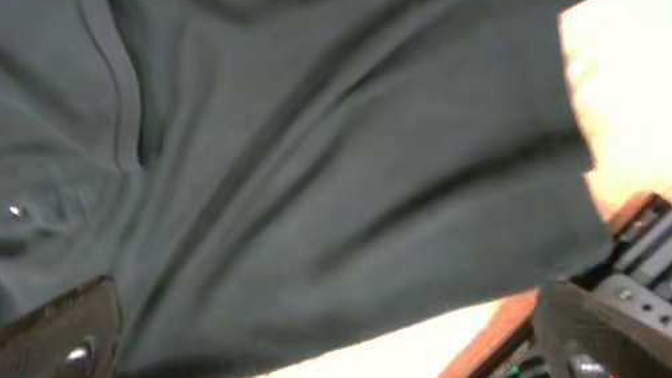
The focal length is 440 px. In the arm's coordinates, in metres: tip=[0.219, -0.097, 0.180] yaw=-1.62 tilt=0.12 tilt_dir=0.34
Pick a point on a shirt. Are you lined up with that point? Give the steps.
Shirt: at (313, 101)
Going straight down, the gripper lands at: (352, 101)
Error right in the picture ≈ -0.024 m
Error up in the picture ≈ -0.001 m
Picture right, in the arm's axes = (cos(yaw), sin(yaw)) = (cos(-1.62), sin(-1.62)) = (-0.049, -0.999)
Picture up, in the arm's axes = (-sin(yaw), cos(yaw)) = (0.999, -0.049)
Move = error right × picture right + error up × picture up = -0.024 × (-0.049, -0.999) + (-0.001) × (0.999, -0.049) = (0.000, 0.024) m
New position = tip + move = (0.219, -0.097) + (0.000, 0.024) = (0.219, -0.073) m
Length of the move = √(0.000² + 0.024²) = 0.024 m
Lined up (within 0.02 m)? 0.024 ≥ 0.02, so no
